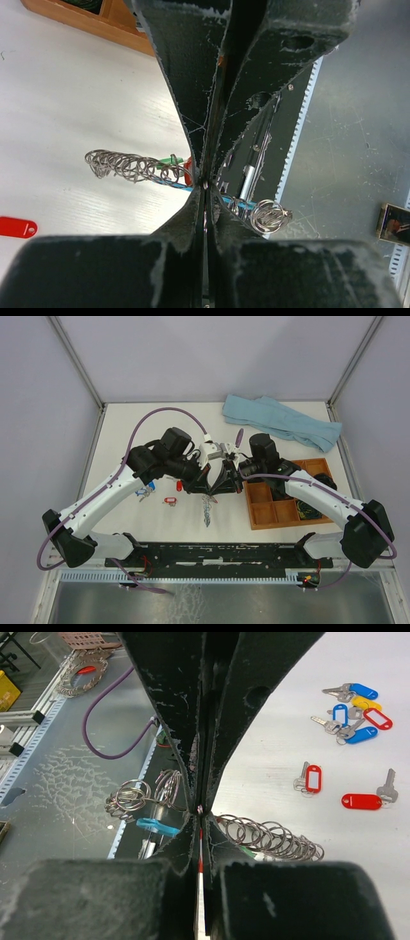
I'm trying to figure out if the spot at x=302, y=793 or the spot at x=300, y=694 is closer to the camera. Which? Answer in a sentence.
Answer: The spot at x=302, y=793 is nearer the lens.
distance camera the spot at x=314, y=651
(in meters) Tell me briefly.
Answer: Depth: 0.512 meters.
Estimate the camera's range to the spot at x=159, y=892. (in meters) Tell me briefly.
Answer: Approximately 0.032 meters.
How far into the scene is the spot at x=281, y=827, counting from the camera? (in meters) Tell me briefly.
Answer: About 0.352 meters from the camera.
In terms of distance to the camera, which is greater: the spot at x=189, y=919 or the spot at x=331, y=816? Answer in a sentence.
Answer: It would be the spot at x=331, y=816.
